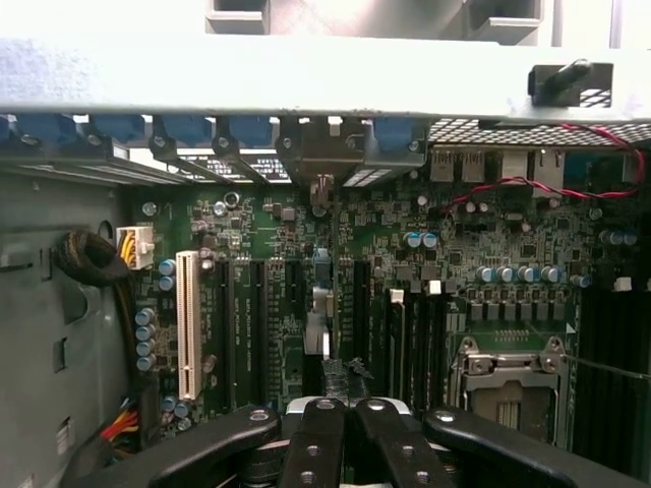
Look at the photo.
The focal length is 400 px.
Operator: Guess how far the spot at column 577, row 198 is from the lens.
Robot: approx. 24.4 centimeters
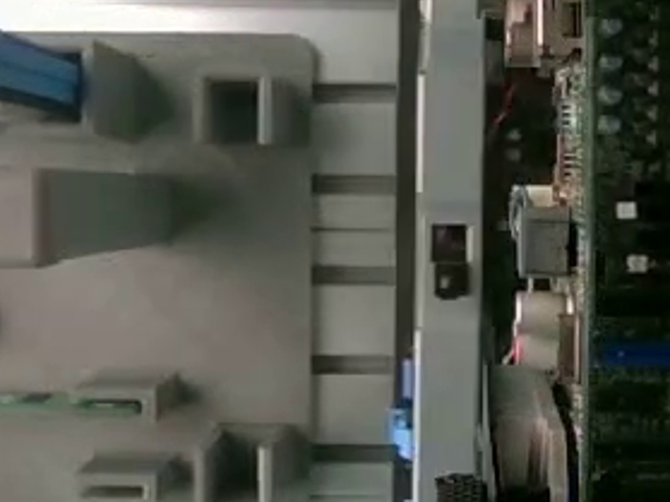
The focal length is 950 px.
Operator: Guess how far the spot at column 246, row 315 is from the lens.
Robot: approx. 42.3 centimeters
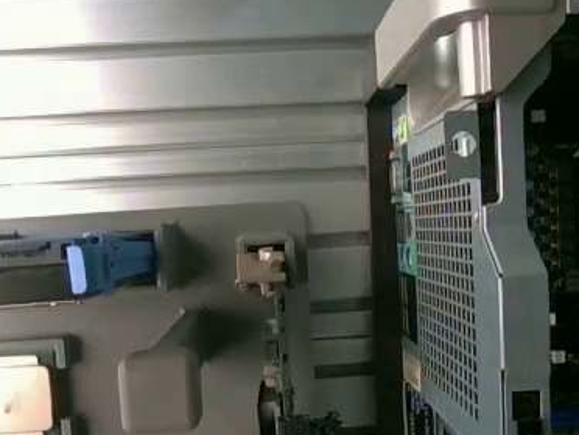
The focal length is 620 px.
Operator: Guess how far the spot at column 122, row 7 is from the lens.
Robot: approx. 37.0 centimeters
